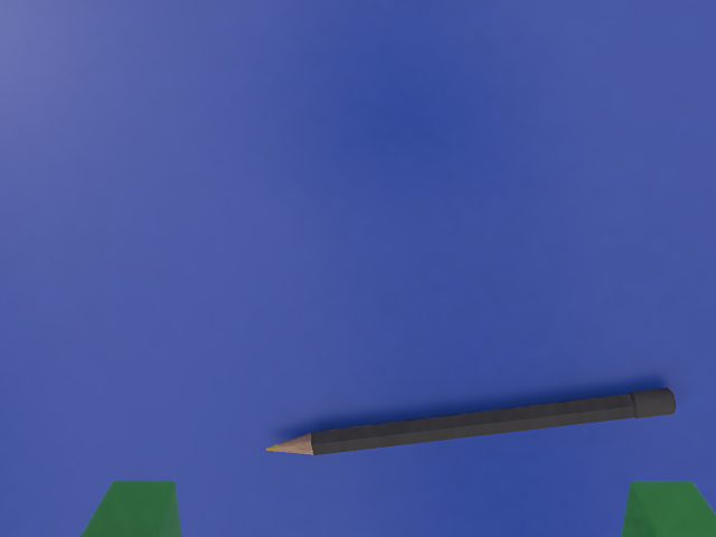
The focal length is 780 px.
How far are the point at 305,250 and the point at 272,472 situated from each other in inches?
3.28

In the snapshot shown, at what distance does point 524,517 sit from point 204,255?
0.468 ft

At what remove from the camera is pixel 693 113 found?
217 mm

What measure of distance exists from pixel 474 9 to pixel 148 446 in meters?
0.175

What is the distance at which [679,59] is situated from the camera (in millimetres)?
212

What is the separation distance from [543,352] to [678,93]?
0.087 metres

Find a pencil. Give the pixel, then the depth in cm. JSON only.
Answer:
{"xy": [483, 423], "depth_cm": 24.9}

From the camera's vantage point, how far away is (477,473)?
0.873 feet

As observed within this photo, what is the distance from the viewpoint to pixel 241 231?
235 mm

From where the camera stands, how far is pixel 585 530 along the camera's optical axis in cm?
27.4

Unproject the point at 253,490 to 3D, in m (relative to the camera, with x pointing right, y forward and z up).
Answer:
(-0.036, 0.272, -0.077)

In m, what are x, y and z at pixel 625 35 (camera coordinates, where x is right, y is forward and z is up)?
(0.072, 0.210, 0.063)

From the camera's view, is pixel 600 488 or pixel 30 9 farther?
pixel 600 488

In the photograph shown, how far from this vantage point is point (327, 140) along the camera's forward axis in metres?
0.224

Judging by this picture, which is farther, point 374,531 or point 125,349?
point 374,531

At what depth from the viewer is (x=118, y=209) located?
0.234m

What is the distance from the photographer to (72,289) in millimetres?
245
